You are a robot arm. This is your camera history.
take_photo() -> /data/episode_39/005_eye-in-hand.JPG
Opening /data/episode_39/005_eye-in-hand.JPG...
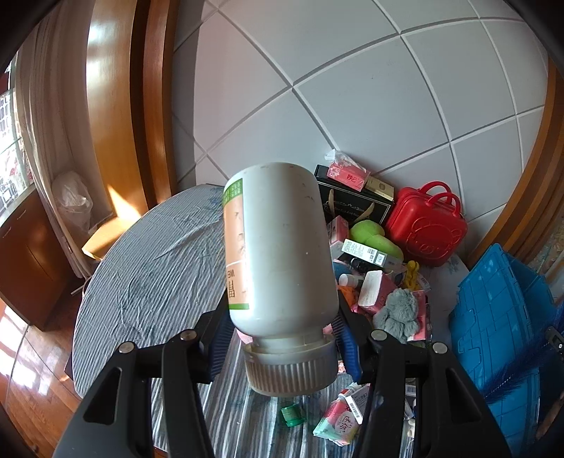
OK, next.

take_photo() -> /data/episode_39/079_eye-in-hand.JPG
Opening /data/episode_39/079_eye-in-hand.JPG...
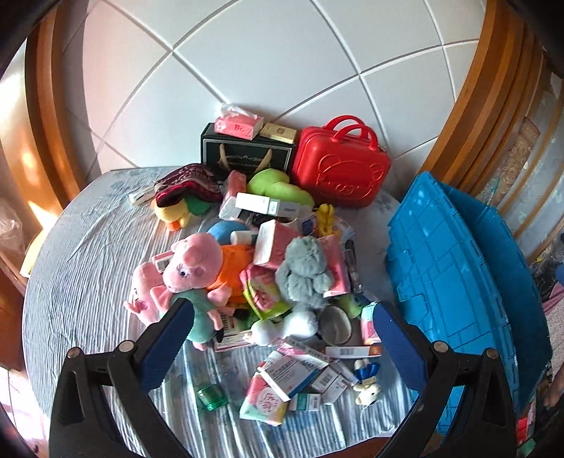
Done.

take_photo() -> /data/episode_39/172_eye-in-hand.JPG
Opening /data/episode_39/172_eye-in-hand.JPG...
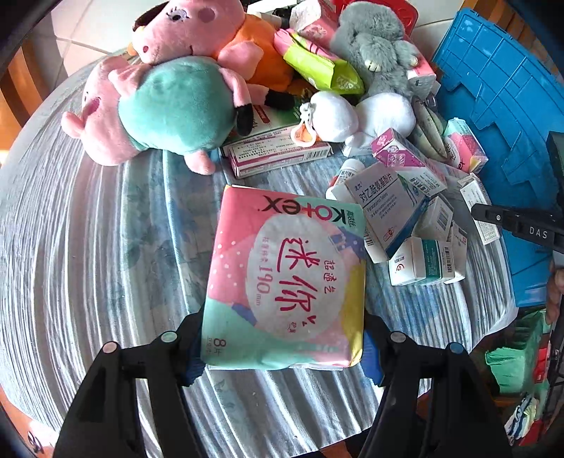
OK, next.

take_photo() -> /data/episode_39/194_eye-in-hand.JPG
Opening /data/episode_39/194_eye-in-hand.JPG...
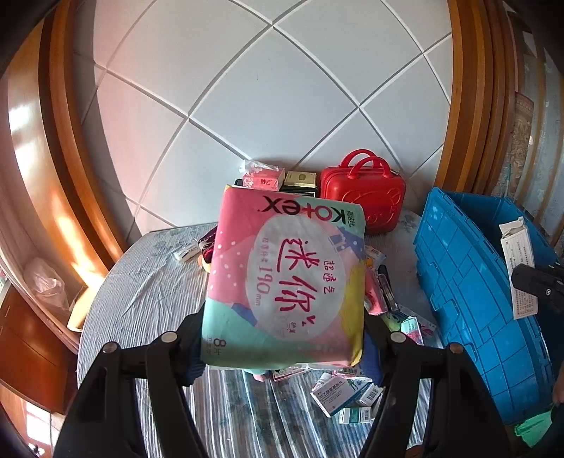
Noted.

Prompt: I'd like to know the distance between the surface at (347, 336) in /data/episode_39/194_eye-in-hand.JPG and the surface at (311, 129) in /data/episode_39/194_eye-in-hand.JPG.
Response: Around 747 millimeters.

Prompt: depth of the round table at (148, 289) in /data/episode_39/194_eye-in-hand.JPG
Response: The depth is 604 millimeters.

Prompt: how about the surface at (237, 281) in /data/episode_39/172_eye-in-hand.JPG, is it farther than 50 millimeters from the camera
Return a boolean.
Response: True

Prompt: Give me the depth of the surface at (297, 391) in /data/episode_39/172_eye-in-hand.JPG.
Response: Looks like 150 millimeters.

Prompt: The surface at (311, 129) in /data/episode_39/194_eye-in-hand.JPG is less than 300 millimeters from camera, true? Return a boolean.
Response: False

